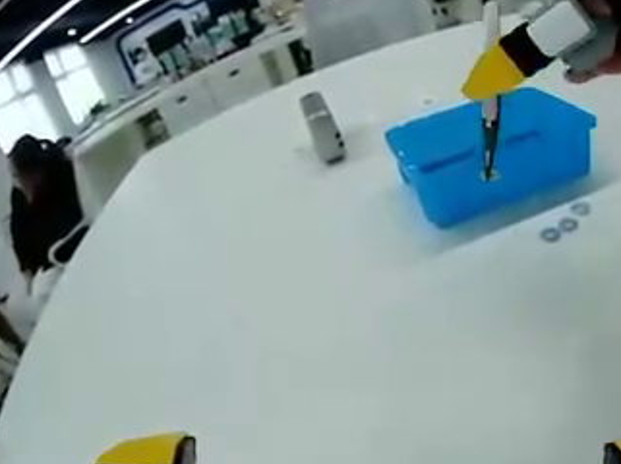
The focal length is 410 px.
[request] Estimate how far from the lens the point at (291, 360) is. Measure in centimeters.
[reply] 27.6 centimetres.
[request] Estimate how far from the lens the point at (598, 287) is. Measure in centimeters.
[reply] 20.7 centimetres.
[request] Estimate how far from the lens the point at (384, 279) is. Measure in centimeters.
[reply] 30.1 centimetres.
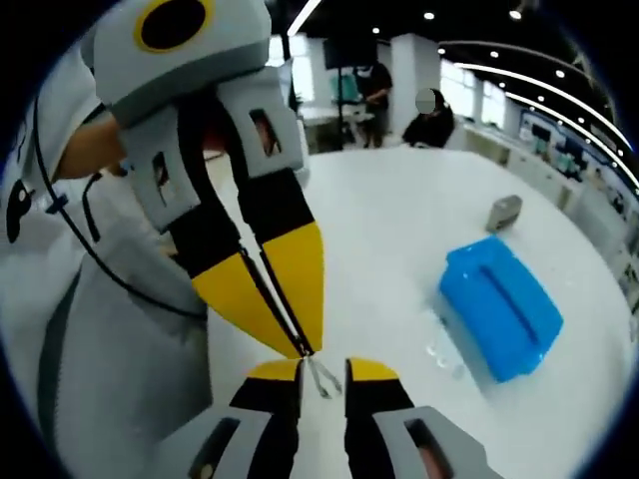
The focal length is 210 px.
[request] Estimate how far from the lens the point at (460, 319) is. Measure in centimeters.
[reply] 20.5 centimetres.
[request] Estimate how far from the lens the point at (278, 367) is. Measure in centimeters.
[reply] 8.6 centimetres.
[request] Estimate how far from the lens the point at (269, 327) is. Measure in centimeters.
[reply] 6.9 centimetres.
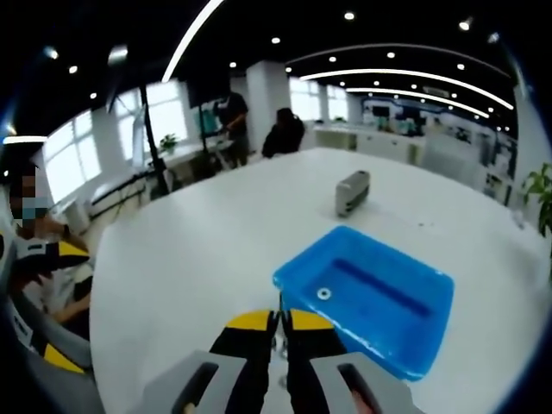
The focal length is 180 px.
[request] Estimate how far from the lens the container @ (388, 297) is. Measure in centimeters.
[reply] 17.9 centimetres.
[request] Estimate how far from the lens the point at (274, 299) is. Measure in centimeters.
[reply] 20.5 centimetres.
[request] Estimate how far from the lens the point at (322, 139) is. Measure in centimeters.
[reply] 289.2 centimetres.
